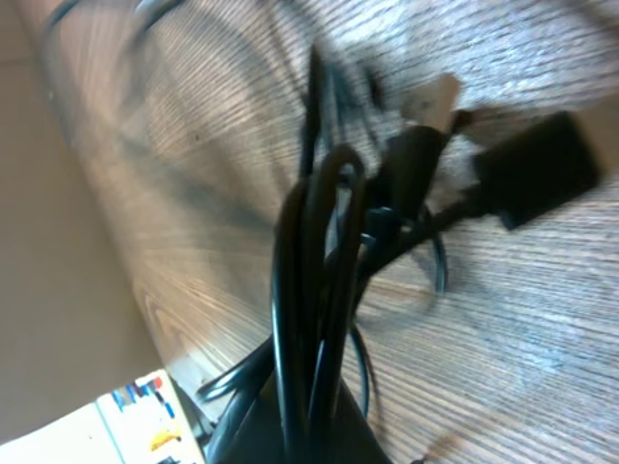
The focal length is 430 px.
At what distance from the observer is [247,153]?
0.764 feet

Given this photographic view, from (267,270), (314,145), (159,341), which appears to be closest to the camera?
(314,145)

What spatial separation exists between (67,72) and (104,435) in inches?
68.14

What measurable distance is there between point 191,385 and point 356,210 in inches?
27.99

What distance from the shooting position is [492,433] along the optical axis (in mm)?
157

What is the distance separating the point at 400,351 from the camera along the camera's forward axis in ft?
0.61

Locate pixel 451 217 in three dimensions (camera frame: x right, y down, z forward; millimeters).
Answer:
(42, -4, 127)

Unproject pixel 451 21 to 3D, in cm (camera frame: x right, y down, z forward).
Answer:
(3.7, -5.6, 11.2)

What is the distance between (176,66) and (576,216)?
24.4 centimetres

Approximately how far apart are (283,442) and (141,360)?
95.0 cm

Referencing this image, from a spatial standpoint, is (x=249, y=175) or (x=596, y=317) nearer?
(x=596, y=317)

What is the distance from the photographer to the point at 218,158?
268 mm

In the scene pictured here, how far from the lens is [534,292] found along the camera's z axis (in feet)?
0.40

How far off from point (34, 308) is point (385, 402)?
0.81m

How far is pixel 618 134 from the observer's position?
0.09 m

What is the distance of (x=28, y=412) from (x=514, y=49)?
3.223 ft

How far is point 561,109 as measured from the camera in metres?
0.10

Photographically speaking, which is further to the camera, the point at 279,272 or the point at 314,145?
the point at 314,145

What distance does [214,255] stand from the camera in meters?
0.35

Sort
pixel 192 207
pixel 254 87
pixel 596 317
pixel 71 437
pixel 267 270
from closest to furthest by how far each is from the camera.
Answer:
pixel 596 317 < pixel 254 87 < pixel 267 270 < pixel 192 207 < pixel 71 437

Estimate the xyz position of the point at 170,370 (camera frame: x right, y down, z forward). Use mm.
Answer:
(-279, 277, 850)

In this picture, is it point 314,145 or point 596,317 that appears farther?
point 314,145

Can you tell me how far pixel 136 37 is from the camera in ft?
1.01
